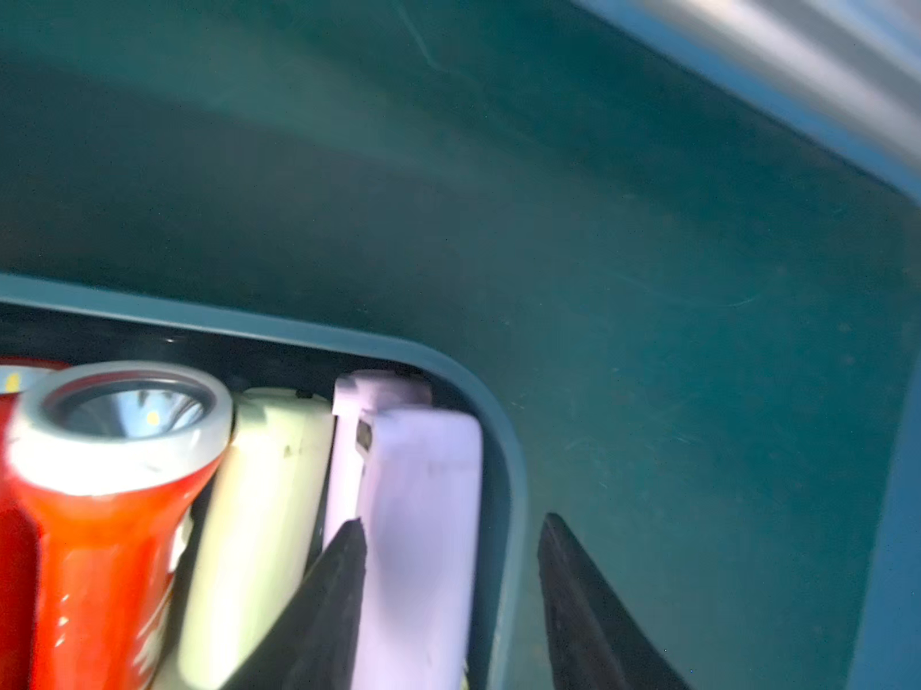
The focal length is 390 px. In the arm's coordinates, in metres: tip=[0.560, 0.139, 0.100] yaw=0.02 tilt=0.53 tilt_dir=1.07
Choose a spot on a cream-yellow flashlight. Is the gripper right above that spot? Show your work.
Cream-yellow flashlight: at (260, 508)
Going straight down, the gripper lands at: (432, 536)
Error right in the image ≈ -0.050 m
Error up in the image ≈ -0.007 m (measured in the arm's xy plane; from this camera angle, the point appears above the landing spot)
Image right, in the arm's axes = (cos(yaw), sin(yaw)) = (cos(0.02), sin(0.02)) = (1.000, 0.020)
Image up, in the arm's axes = (-sin(yaw), cos(yaw)) = (-0.020, 1.000)
Move = error right × image right + error up × image up = -0.050 × (1.000, 0.020) + (-0.007) × (-0.020, 1.000) = (-0.050, -0.008) m
New position = tip + move = (0.560, 0.139) + (-0.050, -0.008) = (0.510, 0.131) m
Distance to move = √((-0.050)² + (-0.008)²) = 0.051 m
Lined up (within 0.02 m)? 0.051 ≥ 0.02, so no
